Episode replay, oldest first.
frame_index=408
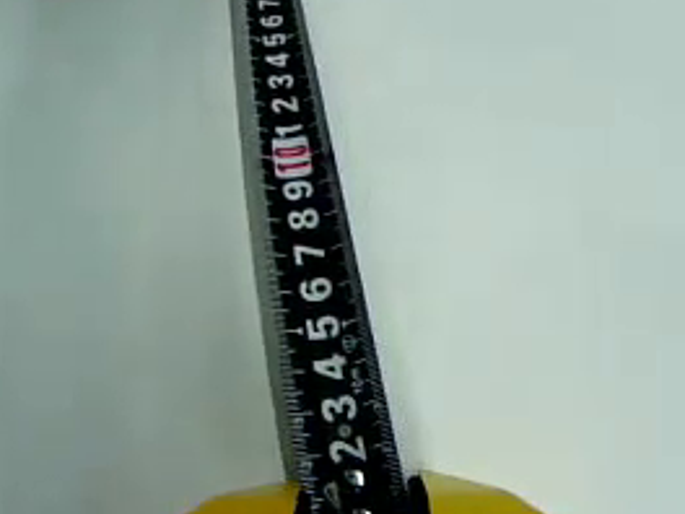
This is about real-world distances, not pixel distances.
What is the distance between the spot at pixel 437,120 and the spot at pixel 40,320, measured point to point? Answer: Somewhere around 141 millimetres.
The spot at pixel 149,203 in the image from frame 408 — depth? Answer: 165 millimetres, roughly.
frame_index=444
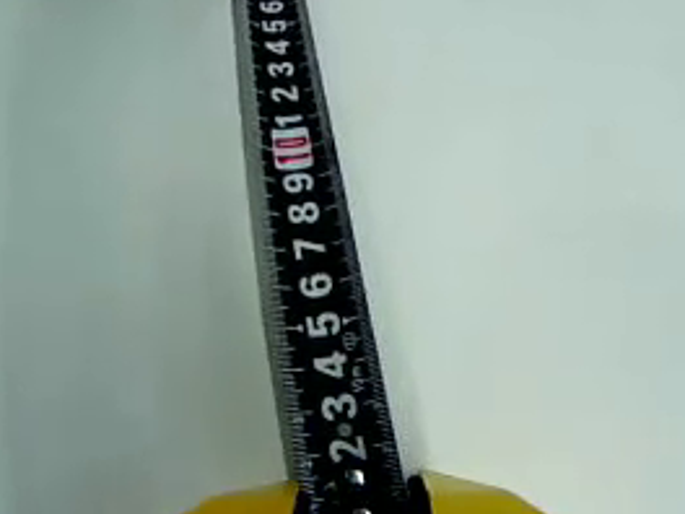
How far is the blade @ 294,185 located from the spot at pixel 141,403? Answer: Roughly 73 millimetres in a straight line.
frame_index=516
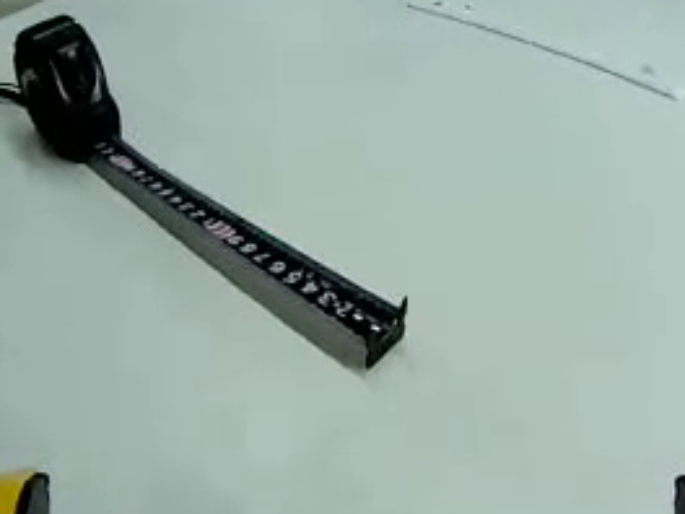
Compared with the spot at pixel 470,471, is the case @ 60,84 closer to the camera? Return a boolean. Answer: false
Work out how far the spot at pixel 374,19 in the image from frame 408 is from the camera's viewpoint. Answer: The camera is 192 millimetres from the spot at pixel 374,19 in the image from frame 408.
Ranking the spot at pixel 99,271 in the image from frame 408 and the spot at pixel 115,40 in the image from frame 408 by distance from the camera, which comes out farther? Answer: The farther one is the spot at pixel 115,40 in the image from frame 408.
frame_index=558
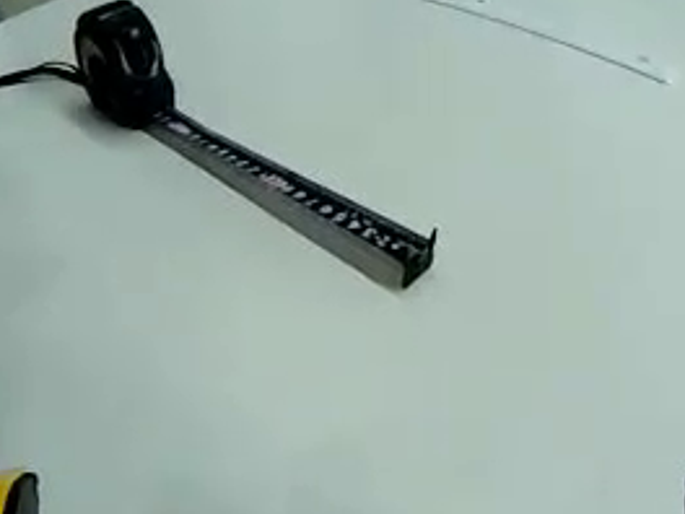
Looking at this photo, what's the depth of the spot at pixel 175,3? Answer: It's about 607 millimetres away.
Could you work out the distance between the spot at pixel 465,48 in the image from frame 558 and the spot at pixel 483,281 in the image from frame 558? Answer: About 311 millimetres apart.
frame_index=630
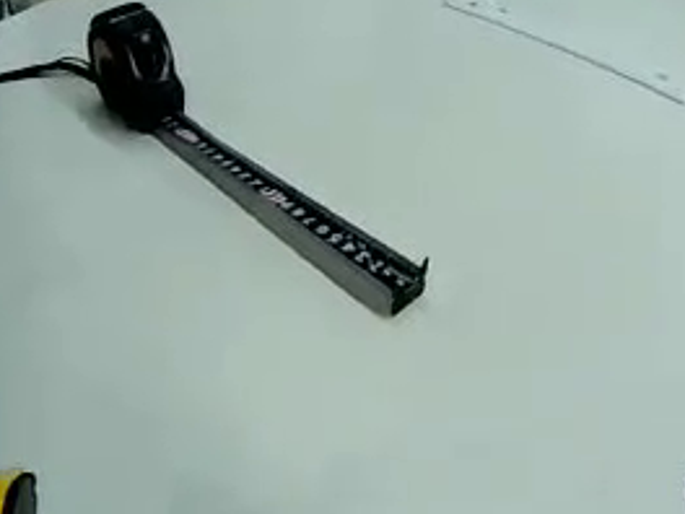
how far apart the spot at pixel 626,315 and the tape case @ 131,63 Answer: It comes to 363 millimetres.
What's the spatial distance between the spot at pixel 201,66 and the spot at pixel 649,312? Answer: approx 420 millimetres
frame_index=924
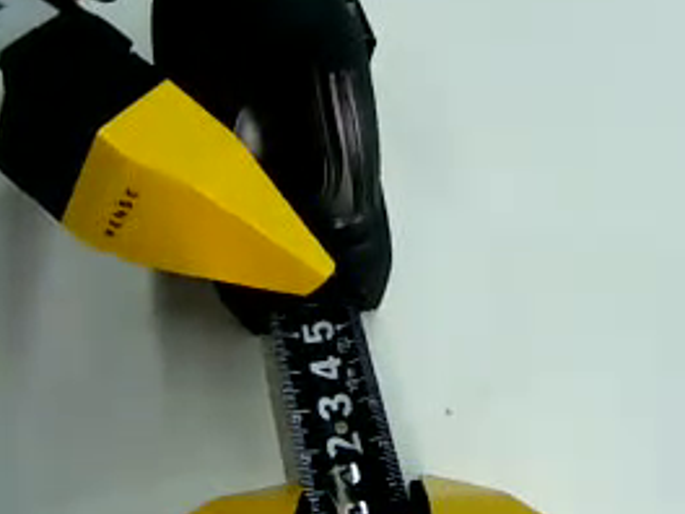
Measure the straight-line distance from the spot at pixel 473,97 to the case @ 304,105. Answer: Around 106 millimetres.
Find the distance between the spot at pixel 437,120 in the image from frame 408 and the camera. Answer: The spot at pixel 437,120 in the image from frame 408 sits about 172 millimetres away.
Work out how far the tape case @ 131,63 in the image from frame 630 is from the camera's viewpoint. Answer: It's roughly 357 millimetres from the lens.
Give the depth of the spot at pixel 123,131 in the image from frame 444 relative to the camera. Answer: About 172 millimetres.
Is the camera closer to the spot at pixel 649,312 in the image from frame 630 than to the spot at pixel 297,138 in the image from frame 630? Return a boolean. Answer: true
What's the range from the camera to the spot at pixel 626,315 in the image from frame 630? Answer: Around 277 millimetres.
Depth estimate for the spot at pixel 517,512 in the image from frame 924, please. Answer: Somewhere near 88 millimetres.
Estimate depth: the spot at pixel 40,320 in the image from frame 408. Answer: Close to 151 millimetres.
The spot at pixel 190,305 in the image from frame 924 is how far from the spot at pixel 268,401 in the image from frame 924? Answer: Roughly 38 millimetres in a straight line.
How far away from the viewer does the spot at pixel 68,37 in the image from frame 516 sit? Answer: It's roughly 304 millimetres from the lens.
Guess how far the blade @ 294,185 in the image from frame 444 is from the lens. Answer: It's roughly 142 millimetres from the lens.
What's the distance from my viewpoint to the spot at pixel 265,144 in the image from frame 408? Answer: 150 millimetres, roughly.
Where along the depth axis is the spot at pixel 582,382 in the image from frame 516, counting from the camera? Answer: That's 220 millimetres.
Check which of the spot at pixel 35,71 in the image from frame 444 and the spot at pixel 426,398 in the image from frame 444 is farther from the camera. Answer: The spot at pixel 35,71 in the image from frame 444.
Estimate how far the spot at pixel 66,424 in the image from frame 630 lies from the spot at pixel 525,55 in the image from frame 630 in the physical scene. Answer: It's about 503 millimetres.
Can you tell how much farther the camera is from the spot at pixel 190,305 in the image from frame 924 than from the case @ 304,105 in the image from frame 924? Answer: 51 millimetres more distance.
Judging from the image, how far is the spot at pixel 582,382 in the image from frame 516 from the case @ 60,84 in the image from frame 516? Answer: Close to 339 millimetres.
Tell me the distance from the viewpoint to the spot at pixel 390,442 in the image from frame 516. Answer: About 203 millimetres.
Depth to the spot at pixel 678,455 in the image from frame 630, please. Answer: Looks like 216 millimetres.
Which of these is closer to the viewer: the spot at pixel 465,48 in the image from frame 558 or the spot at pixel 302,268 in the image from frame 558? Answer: The spot at pixel 302,268 in the image from frame 558 sits closer.
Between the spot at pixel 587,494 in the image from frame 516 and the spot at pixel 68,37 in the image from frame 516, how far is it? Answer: Estimated: 377 millimetres.
